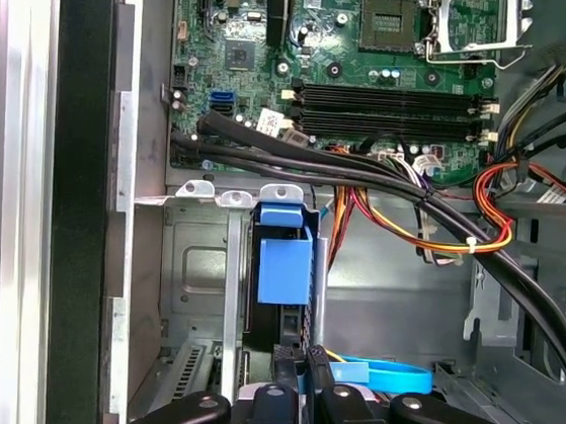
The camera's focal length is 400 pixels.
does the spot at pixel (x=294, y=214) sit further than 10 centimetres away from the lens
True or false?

true

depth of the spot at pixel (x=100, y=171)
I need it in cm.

Roughly 13.9 centimetres.

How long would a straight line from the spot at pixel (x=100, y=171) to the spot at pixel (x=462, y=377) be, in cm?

About 30.8 centimetres.

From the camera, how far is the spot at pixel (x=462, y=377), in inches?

It's roughly 12.5 inches from the lens.

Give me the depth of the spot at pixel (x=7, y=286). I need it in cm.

30.9 centimetres.

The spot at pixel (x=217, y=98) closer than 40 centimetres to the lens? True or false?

true

